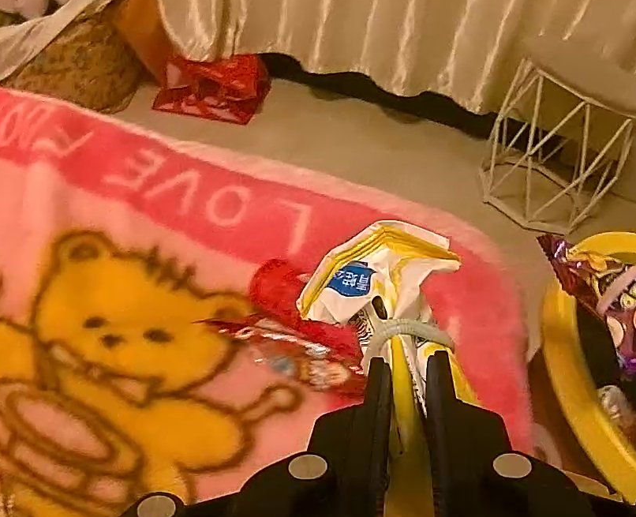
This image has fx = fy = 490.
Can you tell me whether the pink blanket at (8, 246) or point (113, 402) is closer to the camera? point (113, 402)
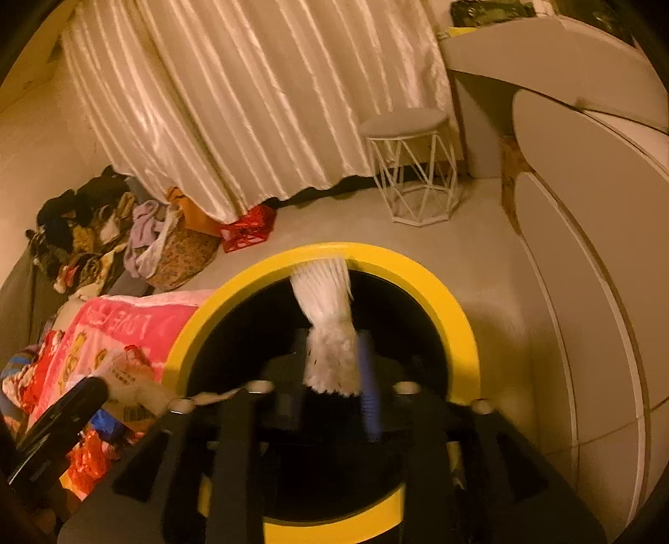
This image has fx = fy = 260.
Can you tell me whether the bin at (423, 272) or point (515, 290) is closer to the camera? the bin at (423, 272)
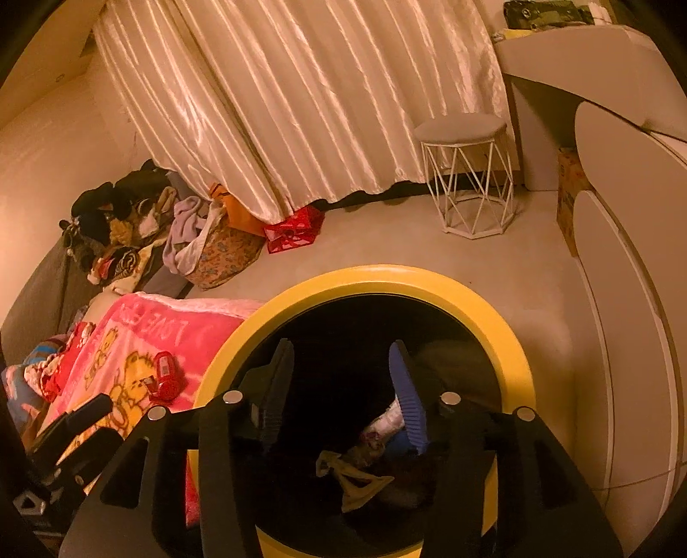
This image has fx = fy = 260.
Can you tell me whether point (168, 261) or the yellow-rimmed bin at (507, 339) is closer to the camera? the yellow-rimmed bin at (507, 339)
